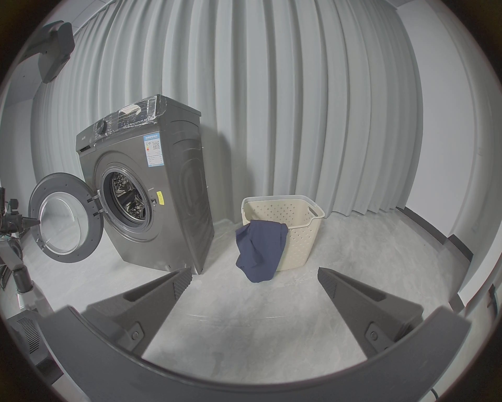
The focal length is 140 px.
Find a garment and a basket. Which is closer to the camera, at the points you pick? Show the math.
Garment: pixel (260, 240), depth ≈ 52.8 cm
Basket: pixel (297, 211), depth ≈ 80.1 cm
Compare the depths: 52.8 < 80.1
Closer: garment
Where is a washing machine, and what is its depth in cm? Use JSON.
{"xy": [143, 190], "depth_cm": 44.7}
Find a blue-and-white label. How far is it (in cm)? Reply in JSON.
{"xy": [152, 140], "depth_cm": 35.9}
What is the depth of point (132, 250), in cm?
59.1
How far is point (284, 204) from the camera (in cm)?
78.4
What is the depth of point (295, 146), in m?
0.868
